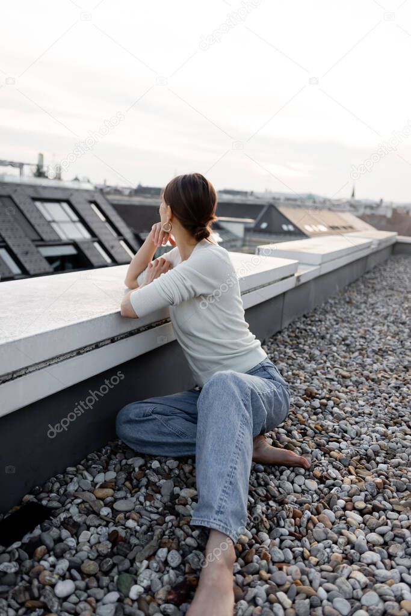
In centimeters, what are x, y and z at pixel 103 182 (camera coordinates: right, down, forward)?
(-539, -665, 2370)

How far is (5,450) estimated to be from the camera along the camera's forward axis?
61.9 inches

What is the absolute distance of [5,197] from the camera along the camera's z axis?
1770cm

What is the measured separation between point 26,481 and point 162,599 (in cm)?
70

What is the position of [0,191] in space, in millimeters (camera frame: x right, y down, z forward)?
(-8135, -4616, 17719)

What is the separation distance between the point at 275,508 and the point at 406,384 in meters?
1.92

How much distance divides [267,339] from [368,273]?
5.82 meters

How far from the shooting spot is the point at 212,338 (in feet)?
6.25

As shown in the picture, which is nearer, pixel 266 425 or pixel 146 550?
pixel 146 550

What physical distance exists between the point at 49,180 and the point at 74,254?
3.56 metres

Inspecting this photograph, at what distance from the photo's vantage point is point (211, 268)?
1.84 meters

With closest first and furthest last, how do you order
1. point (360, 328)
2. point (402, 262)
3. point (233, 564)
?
1. point (233, 564)
2. point (360, 328)
3. point (402, 262)

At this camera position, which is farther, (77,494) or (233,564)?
(77,494)

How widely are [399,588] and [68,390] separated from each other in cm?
135

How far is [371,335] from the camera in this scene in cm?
457

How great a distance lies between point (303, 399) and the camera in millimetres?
2889

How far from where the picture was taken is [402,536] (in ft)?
5.46

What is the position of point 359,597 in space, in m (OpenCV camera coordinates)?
(0.47, 0.89, 1.37)

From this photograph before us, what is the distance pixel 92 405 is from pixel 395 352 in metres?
3.02

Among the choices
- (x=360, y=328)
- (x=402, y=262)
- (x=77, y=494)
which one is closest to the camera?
(x=77, y=494)

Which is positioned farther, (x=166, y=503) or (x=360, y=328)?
(x=360, y=328)

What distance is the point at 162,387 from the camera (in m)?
2.46

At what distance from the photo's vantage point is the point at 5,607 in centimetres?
124
